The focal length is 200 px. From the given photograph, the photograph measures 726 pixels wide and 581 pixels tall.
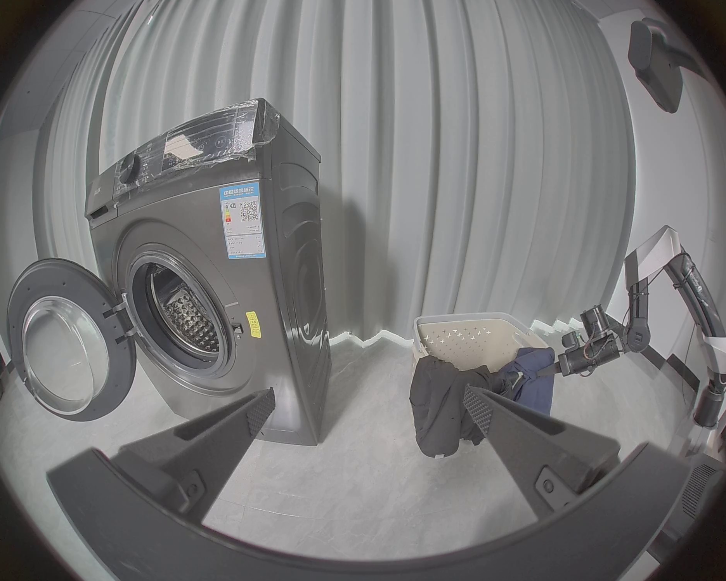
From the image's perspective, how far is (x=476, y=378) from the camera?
0.38 meters

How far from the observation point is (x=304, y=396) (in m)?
0.44

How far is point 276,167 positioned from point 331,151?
56.4 cm

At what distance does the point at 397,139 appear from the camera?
2.340 feet

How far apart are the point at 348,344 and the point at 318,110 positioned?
1.07 m

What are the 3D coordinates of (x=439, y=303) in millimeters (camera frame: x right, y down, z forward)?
(383, 64, 966)

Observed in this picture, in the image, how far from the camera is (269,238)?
0.909 feet

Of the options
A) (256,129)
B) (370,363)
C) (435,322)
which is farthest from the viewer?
(370,363)

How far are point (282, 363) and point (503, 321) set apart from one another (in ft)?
2.28

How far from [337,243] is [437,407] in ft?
2.37

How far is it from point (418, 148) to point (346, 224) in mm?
436

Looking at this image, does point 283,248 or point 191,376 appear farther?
point 191,376

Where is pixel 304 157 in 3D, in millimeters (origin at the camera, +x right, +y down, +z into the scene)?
(-137, -312, 408)

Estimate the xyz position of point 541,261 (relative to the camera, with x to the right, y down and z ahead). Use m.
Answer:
(1.009, -0.162, 0.894)

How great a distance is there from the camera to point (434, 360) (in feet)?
1.37

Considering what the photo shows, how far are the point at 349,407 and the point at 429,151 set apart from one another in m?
1.02

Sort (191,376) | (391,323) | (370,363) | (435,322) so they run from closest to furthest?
(191,376) → (435,322) → (370,363) → (391,323)

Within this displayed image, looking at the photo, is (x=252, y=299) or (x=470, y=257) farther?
(x=470, y=257)

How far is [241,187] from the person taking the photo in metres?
0.24

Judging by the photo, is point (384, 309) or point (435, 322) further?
point (384, 309)

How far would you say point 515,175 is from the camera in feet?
2.43

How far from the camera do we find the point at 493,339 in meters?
0.64

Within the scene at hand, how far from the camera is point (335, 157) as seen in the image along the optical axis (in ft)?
2.36
